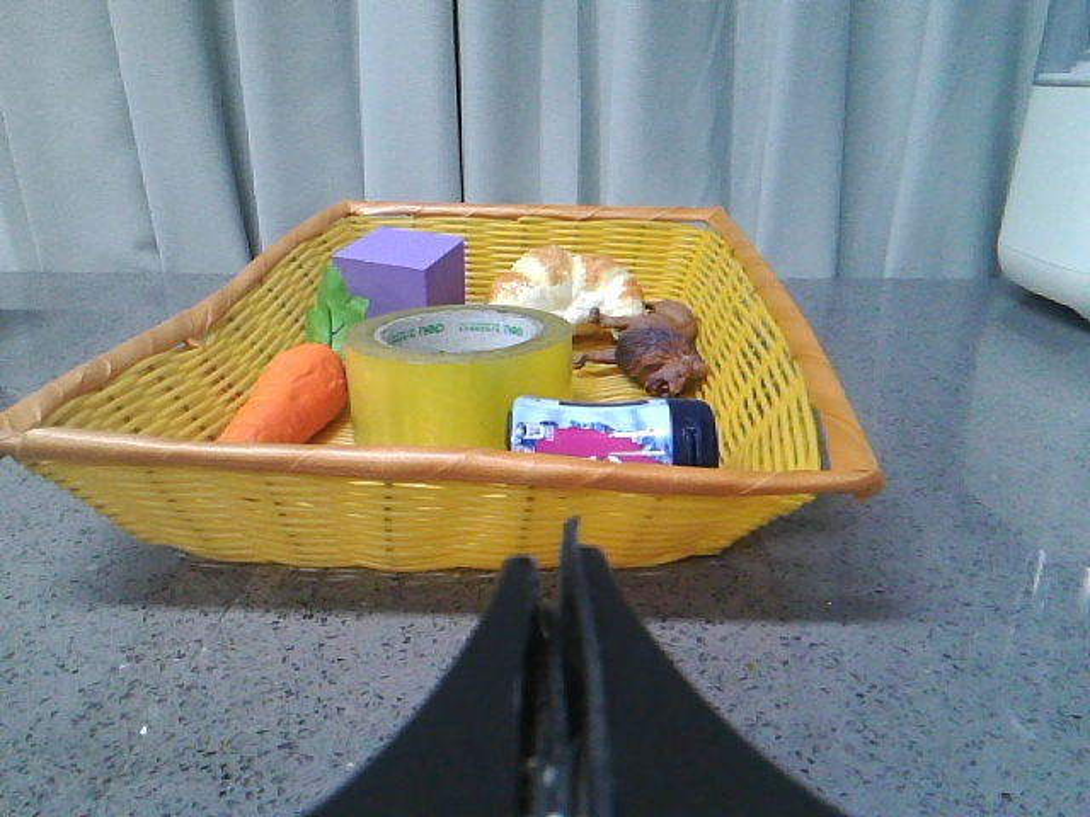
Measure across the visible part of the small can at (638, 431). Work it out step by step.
True size ≈ 7.8 cm
Opposite edges: (508, 429), (717, 433)
Apparent size = √((717 − 508)² + (433 − 429)²) = 209 px
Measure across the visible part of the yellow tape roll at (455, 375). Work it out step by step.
True size ≈ 10.4 cm
Opposite edges: (346, 371), (570, 380)
Apparent size = √((570 − 346)² + (380 − 371)²) = 224 px
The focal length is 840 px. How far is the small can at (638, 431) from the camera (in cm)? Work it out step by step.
Distance = focal length × true size ÷ apparent size = 840 × 7.8 ÷ 209 = 31.3 cm
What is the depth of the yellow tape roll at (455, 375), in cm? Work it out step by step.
Distance = focal length × true size ÷ apparent size = 840 × 10.4 ÷ 224 = 39.0 cm
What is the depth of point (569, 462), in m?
0.257
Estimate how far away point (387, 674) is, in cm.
26.1
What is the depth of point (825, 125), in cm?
70.8
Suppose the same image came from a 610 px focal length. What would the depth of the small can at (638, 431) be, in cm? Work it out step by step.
Distance = focal length × true size ÷ apparent size = 610 × 7.8 ÷ 209 = 22.8 cm
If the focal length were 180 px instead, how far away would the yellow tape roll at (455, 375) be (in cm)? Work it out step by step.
Distance = focal length × true size ÷ apparent size = 180 × 10.4 ÷ 224 = 8.4 cm
